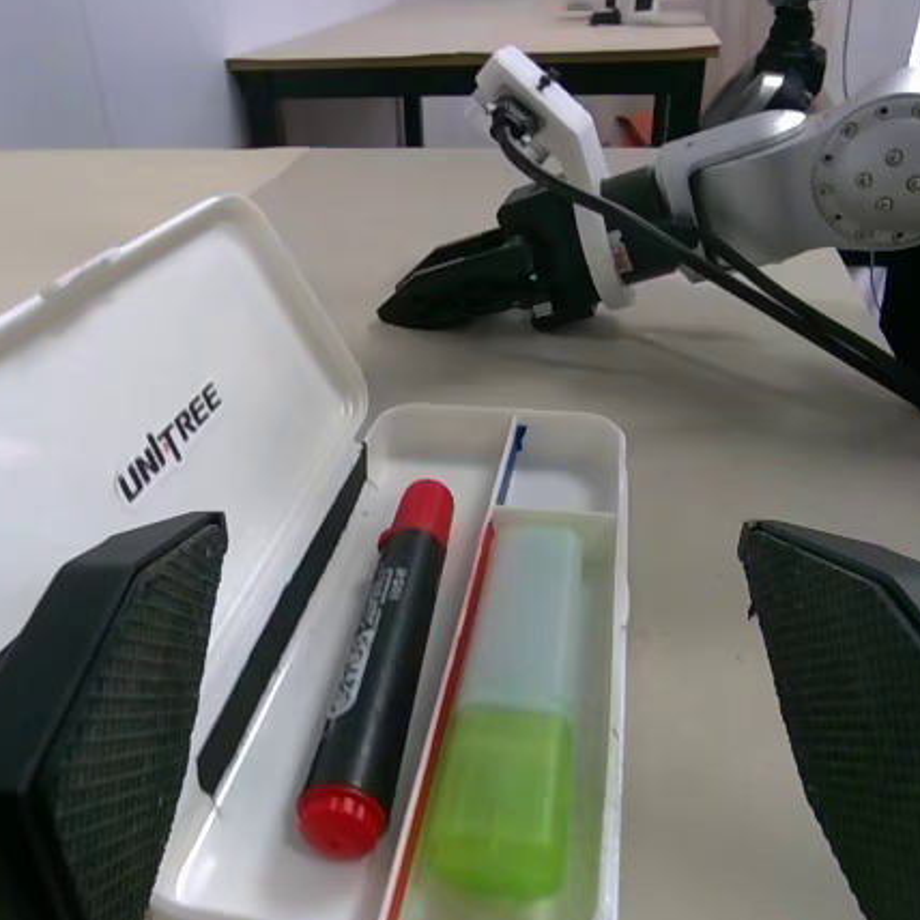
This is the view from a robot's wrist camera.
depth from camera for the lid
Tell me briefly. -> The range from the camera to the lid is 17.7 centimetres.
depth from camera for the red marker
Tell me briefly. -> The range from the camera to the red marker is 20.6 centimetres.
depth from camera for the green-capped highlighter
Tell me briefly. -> The range from the camera to the green-capped highlighter is 18.6 centimetres.
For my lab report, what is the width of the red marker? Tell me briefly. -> The real width of the red marker is roughly 1.8 centimetres.
